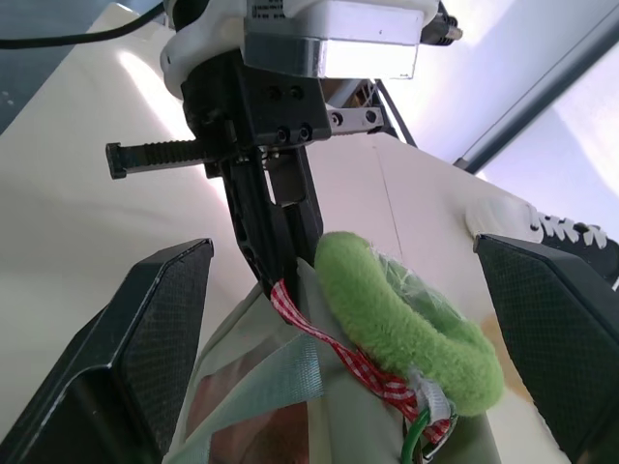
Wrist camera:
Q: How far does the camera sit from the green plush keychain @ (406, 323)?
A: The distance between the lens and the green plush keychain @ (406, 323) is 3.9 inches.
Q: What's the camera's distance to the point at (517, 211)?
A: The photo places the point at (517, 211) at a depth of 22.6 inches.
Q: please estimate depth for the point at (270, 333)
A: The photo places the point at (270, 333) at a depth of 6.3 inches.
